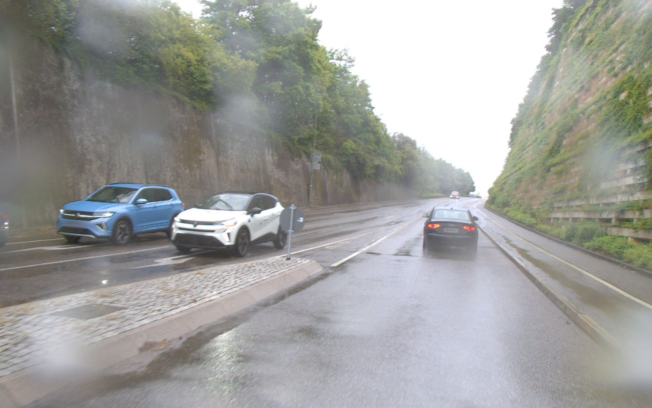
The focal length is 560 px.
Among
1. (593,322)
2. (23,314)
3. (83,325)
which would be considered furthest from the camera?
(593,322)

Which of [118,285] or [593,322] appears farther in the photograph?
[118,285]

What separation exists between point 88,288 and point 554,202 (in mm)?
29397

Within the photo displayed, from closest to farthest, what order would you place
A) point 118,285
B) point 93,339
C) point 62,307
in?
point 93,339 < point 62,307 < point 118,285

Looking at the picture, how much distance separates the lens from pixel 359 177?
5600 cm

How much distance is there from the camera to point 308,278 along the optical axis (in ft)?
35.4

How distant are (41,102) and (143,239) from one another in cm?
534

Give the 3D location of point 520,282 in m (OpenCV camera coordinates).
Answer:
(3.95, 1.52, 11.43)

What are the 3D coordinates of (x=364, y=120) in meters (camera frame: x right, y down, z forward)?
(3.75, -7.90, 55.71)

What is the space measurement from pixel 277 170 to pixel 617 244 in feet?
73.4

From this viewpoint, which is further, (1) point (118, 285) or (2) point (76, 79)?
(2) point (76, 79)

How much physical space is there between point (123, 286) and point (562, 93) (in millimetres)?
41984

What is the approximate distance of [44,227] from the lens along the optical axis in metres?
17.0

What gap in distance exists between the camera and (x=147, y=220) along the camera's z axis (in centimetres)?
1607

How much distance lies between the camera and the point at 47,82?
17.9 metres

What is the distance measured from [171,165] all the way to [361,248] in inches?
430

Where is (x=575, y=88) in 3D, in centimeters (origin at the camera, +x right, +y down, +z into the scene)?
(1721, -761, 3856)

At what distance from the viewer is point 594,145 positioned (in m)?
25.2

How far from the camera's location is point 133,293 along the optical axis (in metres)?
7.72

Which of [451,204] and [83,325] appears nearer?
[83,325]

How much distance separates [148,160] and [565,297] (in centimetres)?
1753

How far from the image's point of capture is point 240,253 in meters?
14.0

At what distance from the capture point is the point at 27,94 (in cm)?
1701
